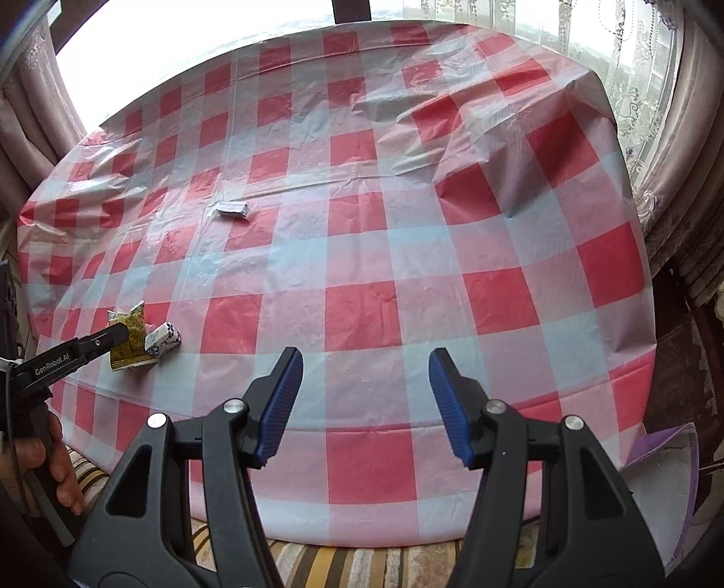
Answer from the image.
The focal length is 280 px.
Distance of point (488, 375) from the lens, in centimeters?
17.3
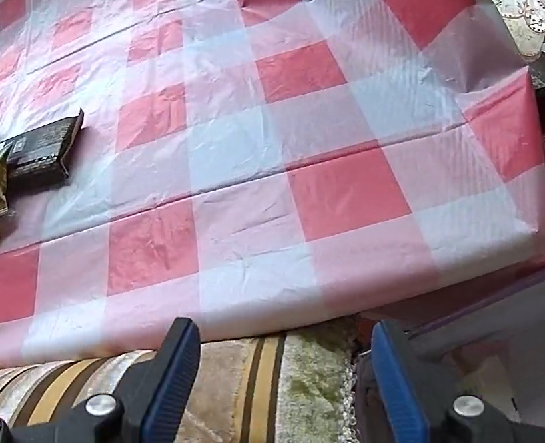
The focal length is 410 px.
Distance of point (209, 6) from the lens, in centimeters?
35.9
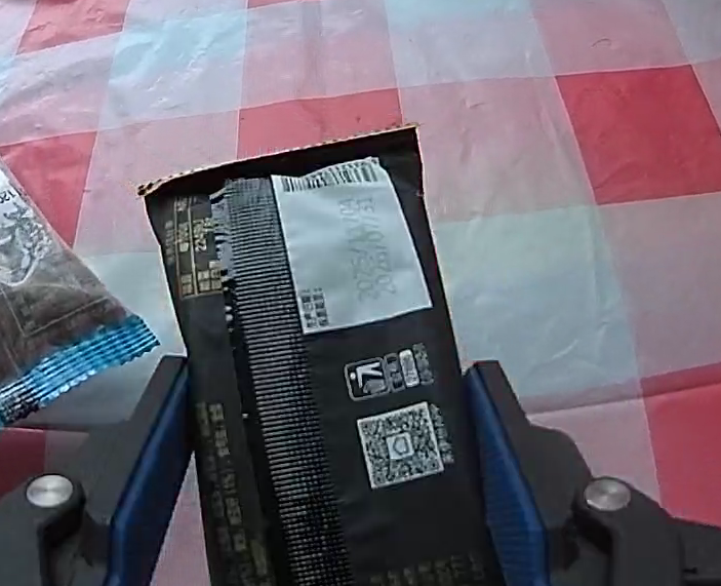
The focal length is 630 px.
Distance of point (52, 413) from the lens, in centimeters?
17.1
